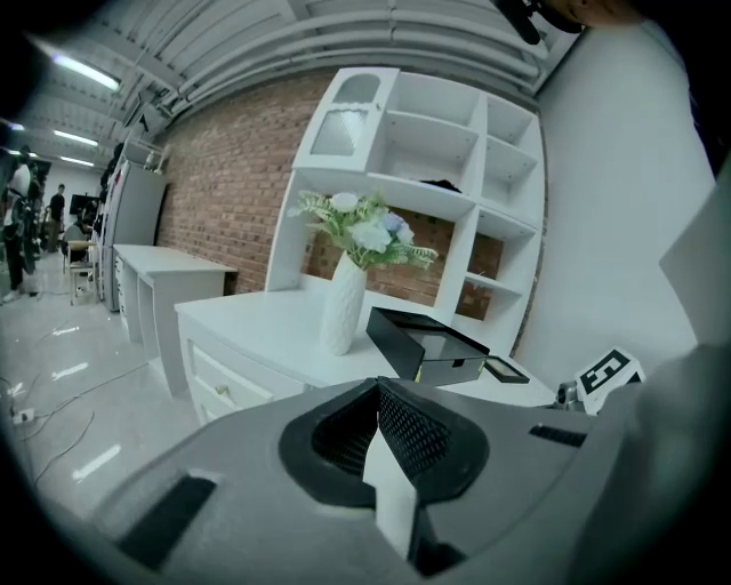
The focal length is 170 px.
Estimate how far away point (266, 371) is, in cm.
25.4
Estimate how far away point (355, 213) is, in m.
0.256
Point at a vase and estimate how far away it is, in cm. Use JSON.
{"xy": [342, 303], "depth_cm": 30.0}
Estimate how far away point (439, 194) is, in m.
0.528
